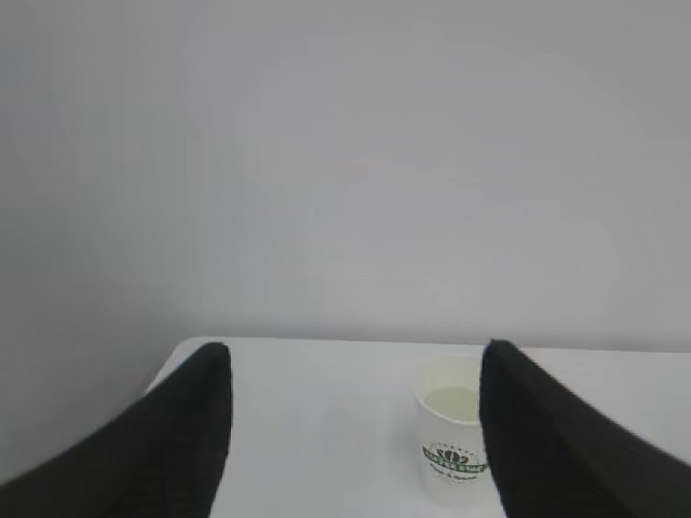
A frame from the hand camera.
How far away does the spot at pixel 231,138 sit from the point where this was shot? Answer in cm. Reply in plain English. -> The z-distance from the camera to the spot at pixel 231,138 is 60.0 centimetres.
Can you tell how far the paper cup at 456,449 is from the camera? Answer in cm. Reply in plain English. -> Seen from the camera, the paper cup at 456,449 lies at a depth of 42.1 centimetres.
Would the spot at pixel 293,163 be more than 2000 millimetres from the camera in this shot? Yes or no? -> no
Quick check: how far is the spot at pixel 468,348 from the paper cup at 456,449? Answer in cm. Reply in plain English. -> In the real scene, the spot at pixel 468,348 and the paper cup at 456,449 are separated by 26.6 centimetres, point to point.
